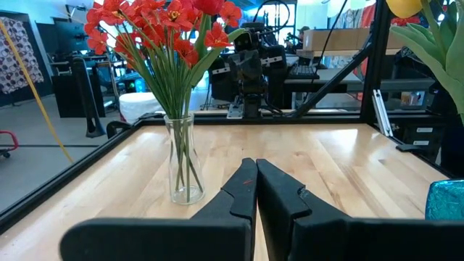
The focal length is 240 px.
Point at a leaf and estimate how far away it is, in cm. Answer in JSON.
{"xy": [409, 35], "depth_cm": 22.9}
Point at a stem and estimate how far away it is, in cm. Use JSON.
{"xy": [428, 11], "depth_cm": 21.1}
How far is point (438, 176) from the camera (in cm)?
44.0
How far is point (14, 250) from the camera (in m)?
0.31
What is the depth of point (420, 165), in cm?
48.0
